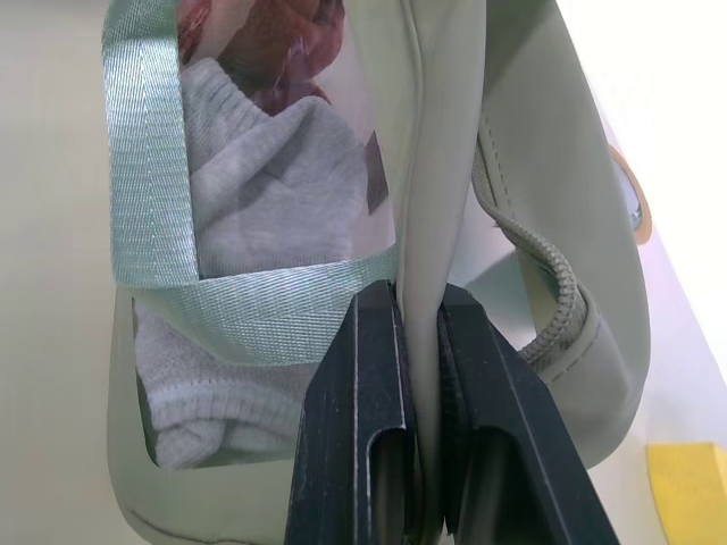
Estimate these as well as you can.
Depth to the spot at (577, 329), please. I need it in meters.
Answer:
Looks like 0.084 m.
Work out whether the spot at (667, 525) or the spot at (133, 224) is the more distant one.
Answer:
The spot at (667, 525) is further away.
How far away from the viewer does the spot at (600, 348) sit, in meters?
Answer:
Close to 0.086 m.
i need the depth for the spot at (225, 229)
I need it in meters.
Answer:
About 0.130 m.
